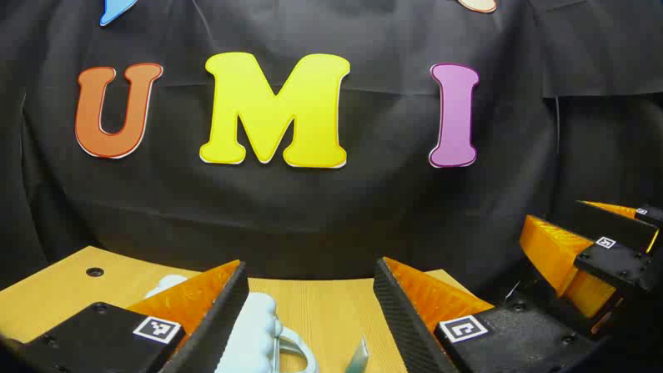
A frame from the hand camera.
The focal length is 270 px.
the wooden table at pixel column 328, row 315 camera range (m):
0.447
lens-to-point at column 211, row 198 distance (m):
0.514
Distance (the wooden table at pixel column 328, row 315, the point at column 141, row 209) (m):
0.480
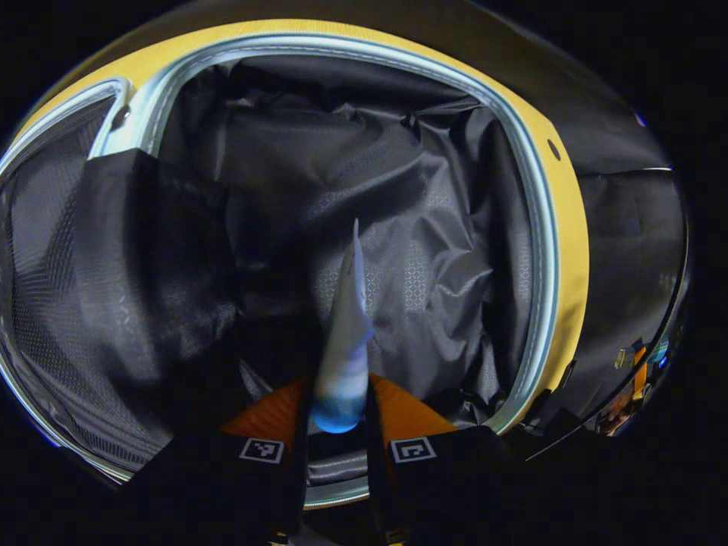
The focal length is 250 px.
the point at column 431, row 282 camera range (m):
0.176
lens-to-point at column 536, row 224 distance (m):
0.146
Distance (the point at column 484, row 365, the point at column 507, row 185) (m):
0.180
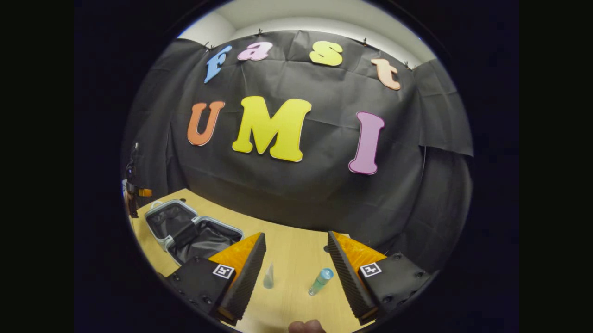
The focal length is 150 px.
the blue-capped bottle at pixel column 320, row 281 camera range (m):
0.294
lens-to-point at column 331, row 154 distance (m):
0.653
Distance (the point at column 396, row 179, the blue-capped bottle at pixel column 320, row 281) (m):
0.670
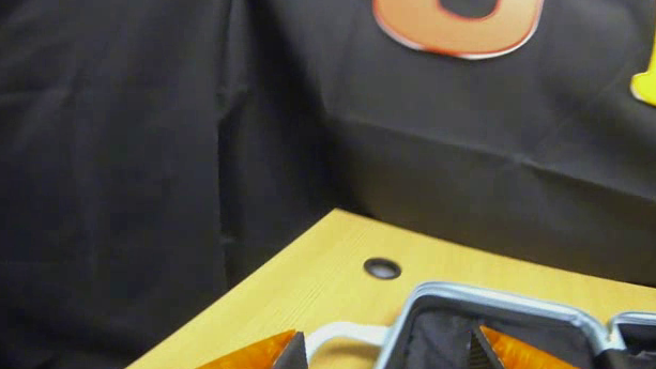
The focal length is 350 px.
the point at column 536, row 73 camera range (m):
0.397
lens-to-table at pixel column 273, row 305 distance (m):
0.318
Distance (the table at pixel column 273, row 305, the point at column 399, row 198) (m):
0.306
